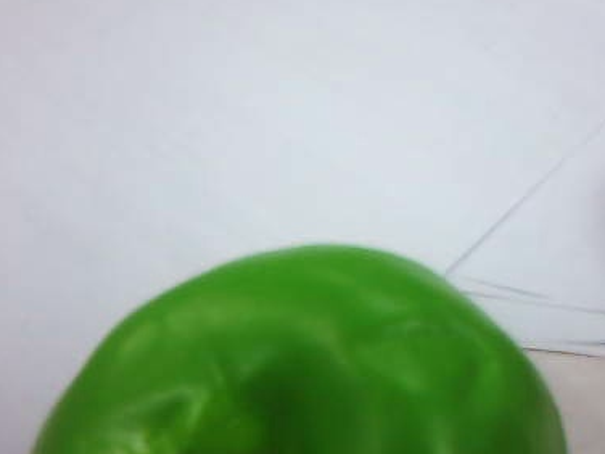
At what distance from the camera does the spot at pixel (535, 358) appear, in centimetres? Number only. 17.2
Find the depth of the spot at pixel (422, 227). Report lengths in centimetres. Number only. 20.4
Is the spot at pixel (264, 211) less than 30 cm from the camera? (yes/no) Yes
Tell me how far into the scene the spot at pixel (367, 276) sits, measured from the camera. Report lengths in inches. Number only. 4.1
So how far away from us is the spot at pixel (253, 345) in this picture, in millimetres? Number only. 95
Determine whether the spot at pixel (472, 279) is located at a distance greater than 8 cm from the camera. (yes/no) Yes
